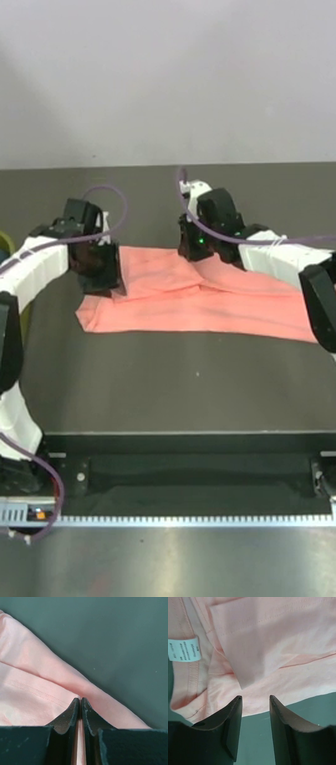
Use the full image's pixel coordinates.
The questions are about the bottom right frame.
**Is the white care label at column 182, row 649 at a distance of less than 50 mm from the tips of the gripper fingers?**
No

